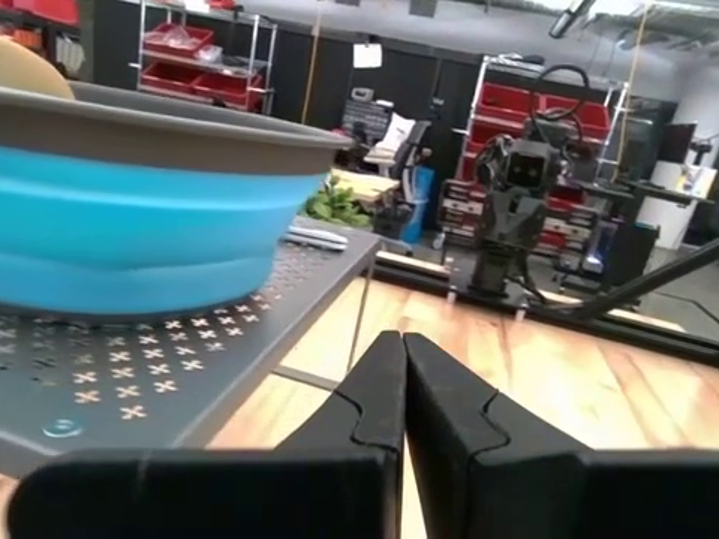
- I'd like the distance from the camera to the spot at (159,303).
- 18.6 cm.
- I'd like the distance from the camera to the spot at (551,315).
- 75.2 cm.
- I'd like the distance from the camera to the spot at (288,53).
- 493.6 cm.
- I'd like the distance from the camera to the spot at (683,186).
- 372.3 cm.
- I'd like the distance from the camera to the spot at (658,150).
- 389.5 cm.
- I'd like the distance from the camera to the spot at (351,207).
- 75.8 cm.
